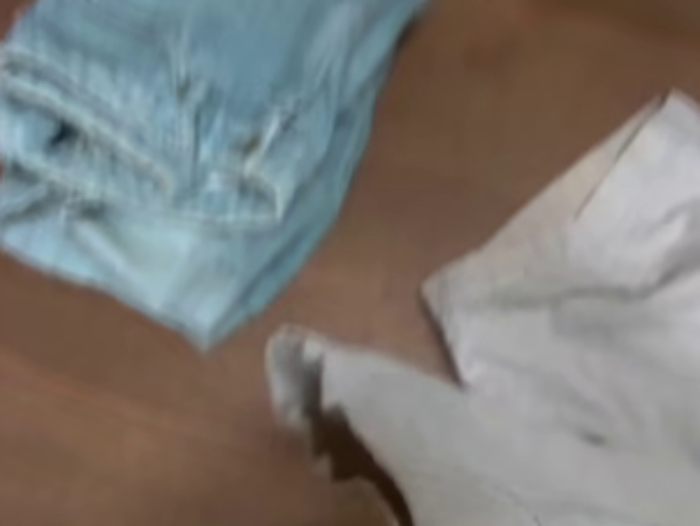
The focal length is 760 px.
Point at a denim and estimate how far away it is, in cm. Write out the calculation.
Location: (193, 56)
Edges: (13, 30), (353, 173)
Apparent size = √((353 − 13)² + (173 − 30)²) = 369 px
Physical size ≈ 21.3 cm
Distance = focal length × physical size / apparent size = 760 × 21.3 / 369 = 43.9 cm
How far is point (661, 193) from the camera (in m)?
0.507
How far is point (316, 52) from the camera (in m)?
0.465
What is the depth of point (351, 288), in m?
0.486
